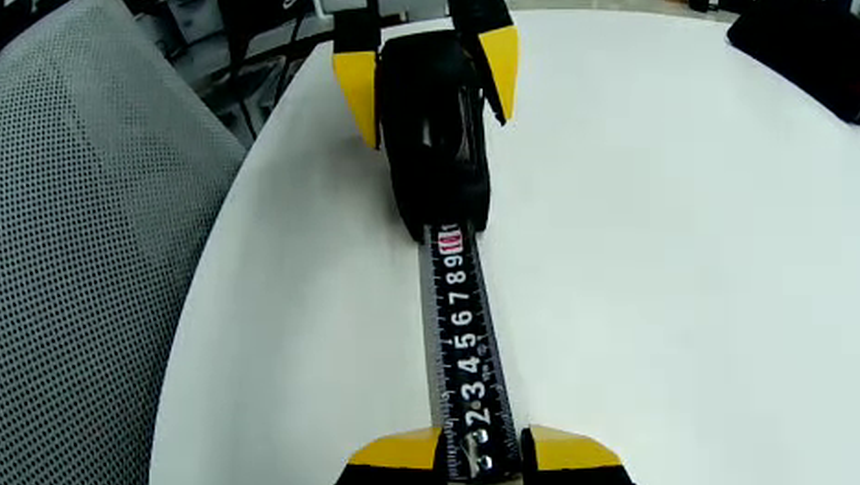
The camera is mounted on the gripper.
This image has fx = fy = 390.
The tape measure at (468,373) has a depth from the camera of thirteen centimetres.
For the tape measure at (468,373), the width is two centimetres.
